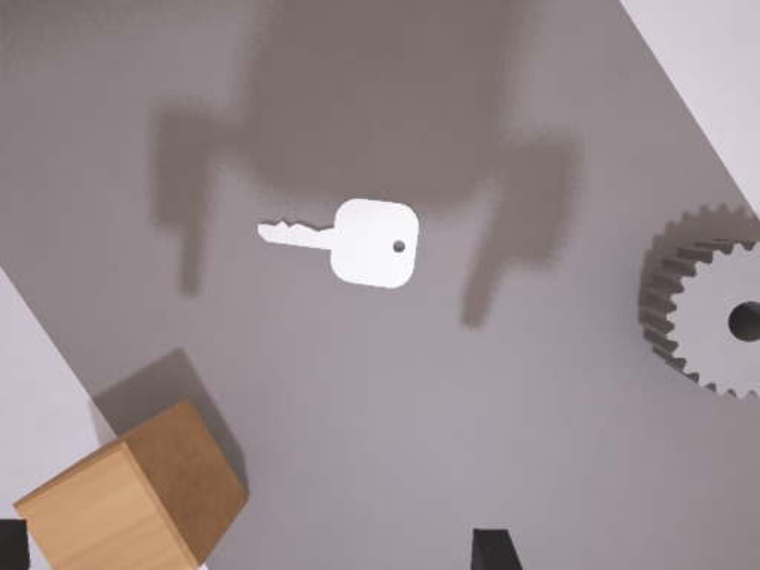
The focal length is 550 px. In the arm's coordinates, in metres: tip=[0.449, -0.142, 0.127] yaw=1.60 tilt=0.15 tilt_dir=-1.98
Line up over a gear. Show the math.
Gear: pixel (705, 315)
Spot straight below the gripper: (337, 405)
Error right in the picture ≈ 0.098 m
Error up in the picture ≈ 0.038 m
Picture right, in the arm's axes = (cos(yaw), sin(yaw)) = (cos(1.60), sin(1.60)) = (-0.029, 1.000)
Picture up, in the arm's axes = (-sin(yaw), cos(yaw)) = (-1.000, -0.029)
Move = error right × picture right + error up × picture up = 0.098 × (-0.029, 1.000) + 0.038 × (-1.000, -0.029) = (-0.041, 0.097) m
New position = tip + move = (0.449, -0.142) + (-0.041, 0.097) = (0.408, -0.045) m
Length of the move = √((-0.041)² + 0.097²) = 0.105 m
Lined up to begin with (within 0.02 m)? 0.105 ≥ 0.02, so no
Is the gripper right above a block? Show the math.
Block: pixel (138, 500)
Spot straight below the gripper: (337, 405)
Error right in the picture ≈ -0.044 m
Error up in the picture ≈ -0.016 m
Picture right, in the arm's axes = (cos(yaw), sin(yaw)) = (cos(1.60), sin(1.60)) = (-0.029, 1.000)
Picture up, in the arm's axes = (-sin(yaw), cos(yaw)) = (-1.000, -0.029)
Move = error right × picture right + error up × picture up = -0.044 × (-0.029, 1.000) + (-0.016) × (-1.000, -0.029) = (0.017, -0.044) m
New position = tip + move = (0.449, -0.142) + (0.017, -0.044) = (0.466, -0.186) m
Length of the move = √(0.017² + (-0.044)²) = 0.047 m
Lined up (within 0.02 m)? 0.047 ≥ 0.02, so no
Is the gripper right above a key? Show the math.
Key: pixel (361, 241)
Spot straight below the gripper: (337, 405)
Error right in the picture ≈ 0.008 m
Error up in the picture ≈ 0.053 m
Picture right, in the arm's axes = (cos(yaw), sin(yaw)) = (cos(1.60), sin(1.60)) = (-0.029, 1.000)
Picture up, in the arm's axes = (-sin(yaw), cos(yaw)) = (-1.000, -0.029)
Move = error right × picture right + error up × picture up = 0.008 × (-0.029, 1.000) + 0.053 × (-1.000, -0.029) = (-0.053, 0.006) m
New position = tip + move = (0.449, -0.142) + (-0.053, 0.006) = (0.396, -0.136) m
Length of the move = √((-0.053)² + 0.006²) = 0.053 m
Lined up (within 0.02 m)? 0.053 ≥ 0.02, so no
